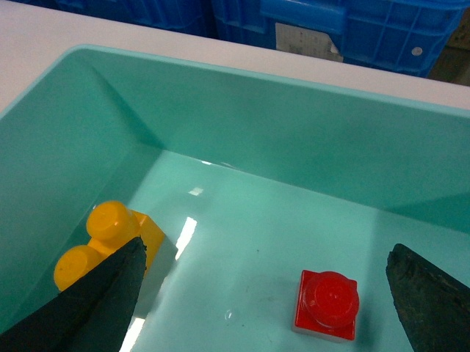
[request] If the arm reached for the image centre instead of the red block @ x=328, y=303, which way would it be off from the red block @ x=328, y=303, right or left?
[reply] Left
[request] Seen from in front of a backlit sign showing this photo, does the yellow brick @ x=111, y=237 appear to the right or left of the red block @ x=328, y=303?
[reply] Left
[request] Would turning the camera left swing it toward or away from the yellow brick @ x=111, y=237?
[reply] Toward
